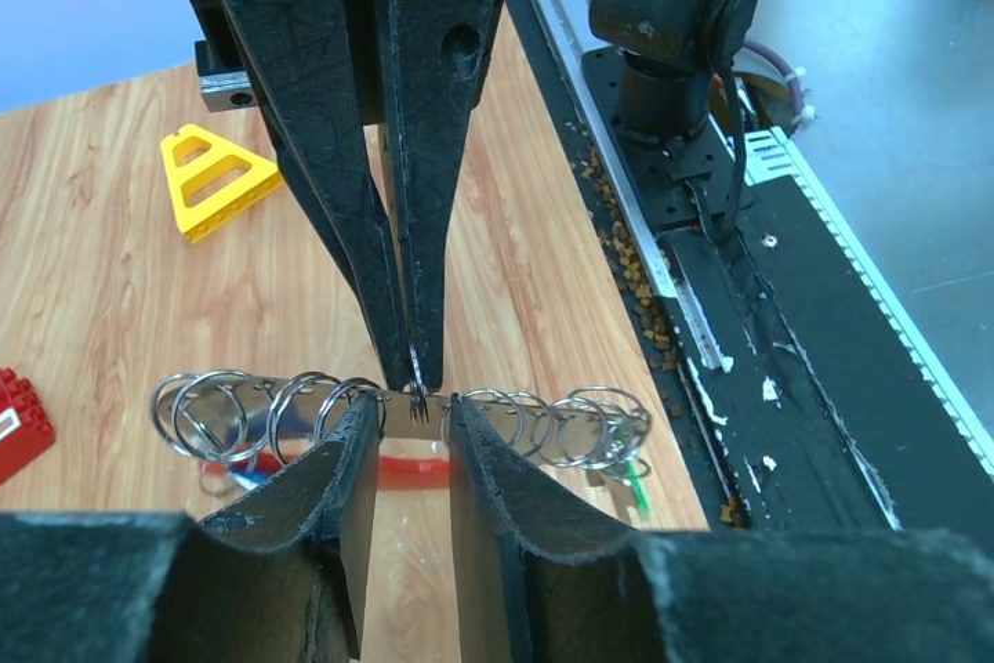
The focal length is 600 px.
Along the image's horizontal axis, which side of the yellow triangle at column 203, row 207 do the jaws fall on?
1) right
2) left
1
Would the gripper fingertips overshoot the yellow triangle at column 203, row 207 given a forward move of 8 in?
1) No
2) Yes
1
